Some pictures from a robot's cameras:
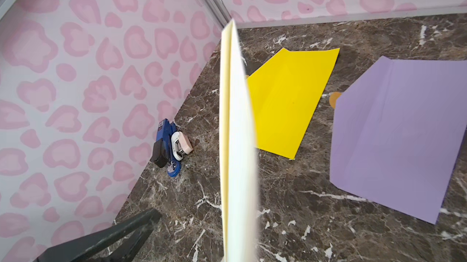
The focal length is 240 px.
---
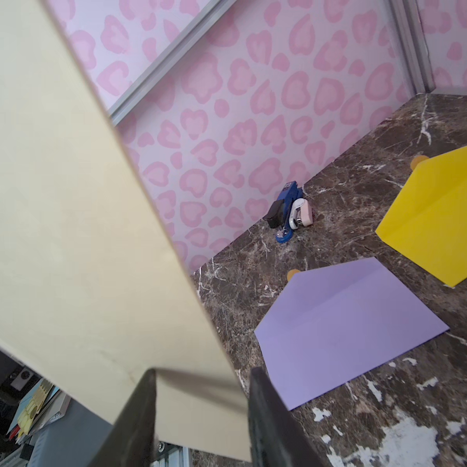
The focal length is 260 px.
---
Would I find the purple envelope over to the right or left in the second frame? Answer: right
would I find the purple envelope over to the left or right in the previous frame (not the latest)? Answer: right
